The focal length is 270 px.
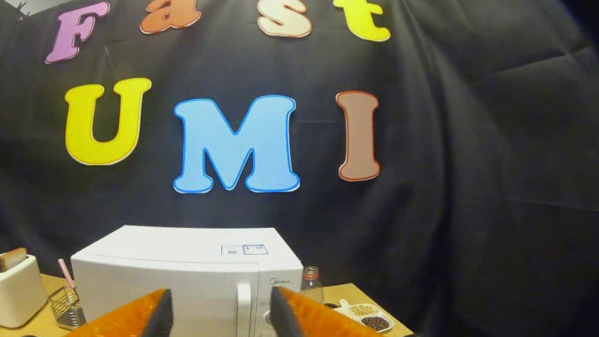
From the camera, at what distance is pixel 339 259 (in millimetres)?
796

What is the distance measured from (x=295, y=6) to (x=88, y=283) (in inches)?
43.20

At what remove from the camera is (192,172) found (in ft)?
2.33

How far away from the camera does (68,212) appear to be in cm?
61.1

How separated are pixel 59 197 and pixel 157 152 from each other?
383 mm

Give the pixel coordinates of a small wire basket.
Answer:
(67, 308)

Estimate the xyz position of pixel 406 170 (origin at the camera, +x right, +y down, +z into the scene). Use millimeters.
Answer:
(347, 3, 833)

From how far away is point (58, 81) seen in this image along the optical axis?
0.64 metres

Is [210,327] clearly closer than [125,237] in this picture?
Yes

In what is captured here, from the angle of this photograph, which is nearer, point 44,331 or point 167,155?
point 44,331

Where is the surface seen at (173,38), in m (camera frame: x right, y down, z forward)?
(-0.380, -0.509, 0.746)

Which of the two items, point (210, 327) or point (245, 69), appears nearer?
point (210, 327)

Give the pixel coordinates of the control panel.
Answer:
(264, 322)

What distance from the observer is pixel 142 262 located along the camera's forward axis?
0.35 meters

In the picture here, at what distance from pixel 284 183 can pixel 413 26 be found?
89.3 centimetres

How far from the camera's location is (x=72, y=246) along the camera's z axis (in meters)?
0.60

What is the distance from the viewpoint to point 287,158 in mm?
764

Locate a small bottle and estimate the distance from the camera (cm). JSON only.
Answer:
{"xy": [311, 283], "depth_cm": 45.6}

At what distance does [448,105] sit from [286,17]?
648mm

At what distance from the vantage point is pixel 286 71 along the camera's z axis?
79.7cm
